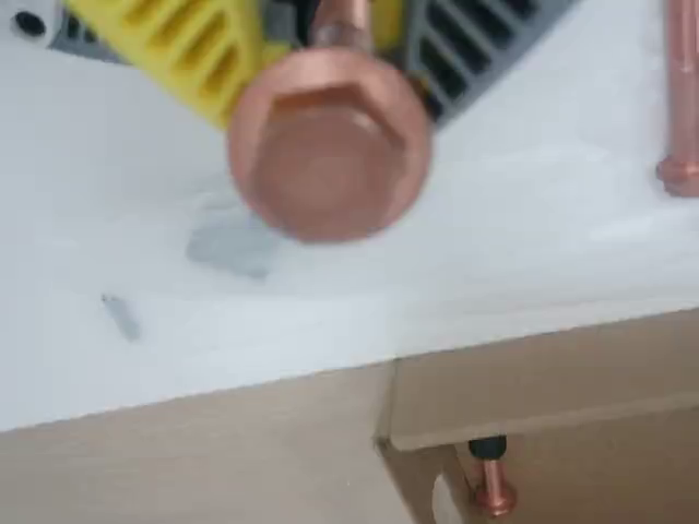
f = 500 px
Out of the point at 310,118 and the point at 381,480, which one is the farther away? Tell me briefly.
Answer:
The point at 381,480 is further away.
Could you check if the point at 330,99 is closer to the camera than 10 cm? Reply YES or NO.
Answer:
YES.
